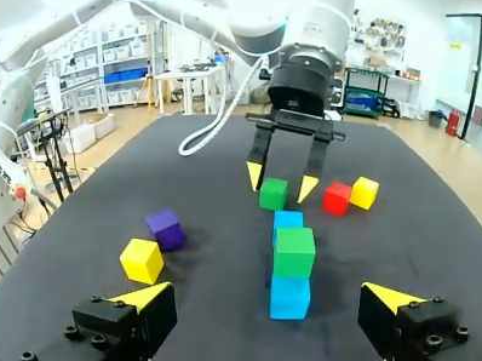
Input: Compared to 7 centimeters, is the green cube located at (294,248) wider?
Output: No.
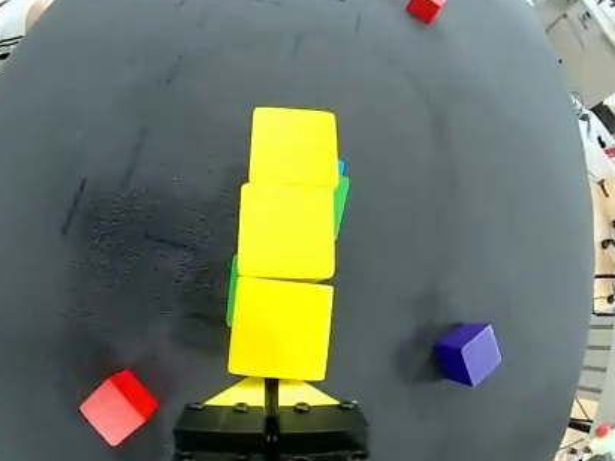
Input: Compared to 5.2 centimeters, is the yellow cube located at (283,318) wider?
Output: No.
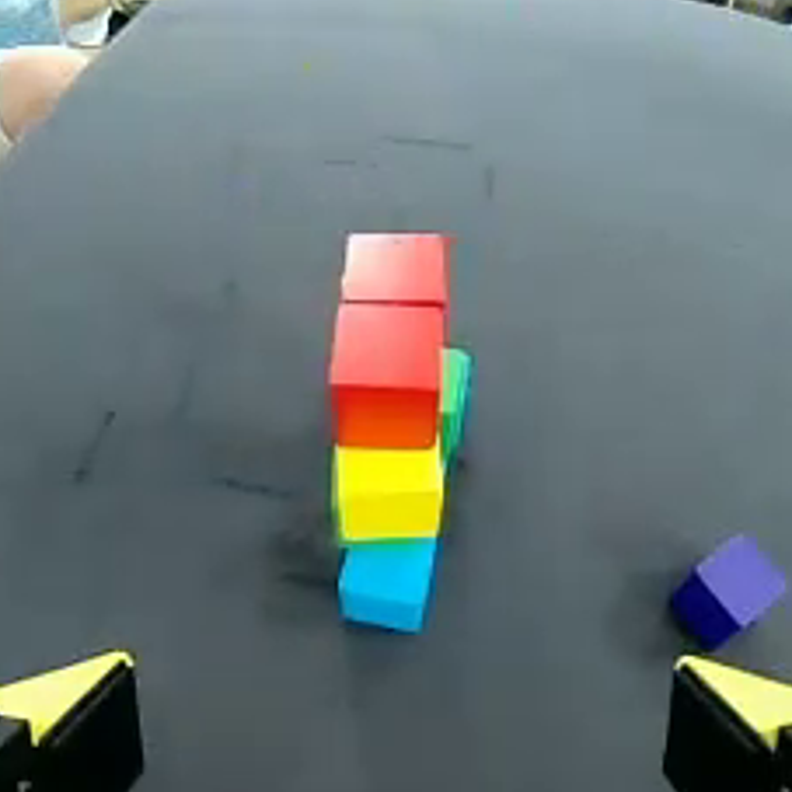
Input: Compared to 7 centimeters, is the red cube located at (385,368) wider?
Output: No.
